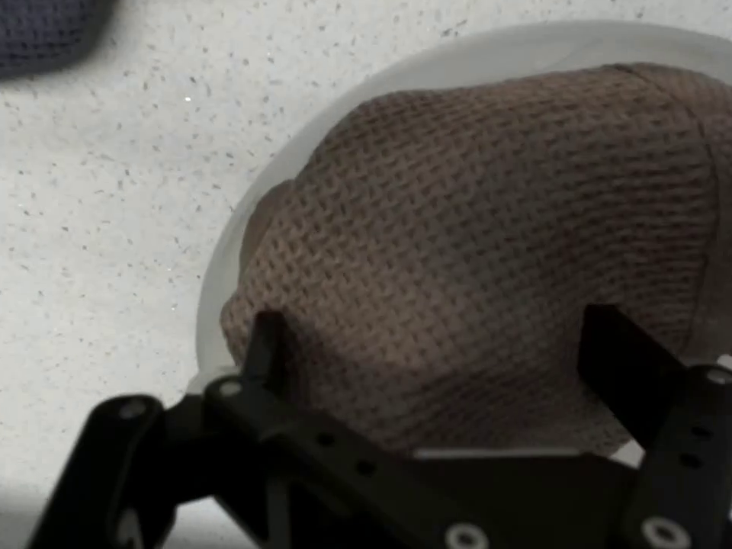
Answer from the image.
the brown towel at pixel <483, 221> camera distance: 5 inches.
the spot at pixel <338, 486> camera distance: 3 inches.
the spot at pixel <547, 383> camera distance: 6 inches.
the spot at pixel <694, 152> camera distance: 6 inches.
the spot at pixel <130, 271> camera distance: 10 inches.
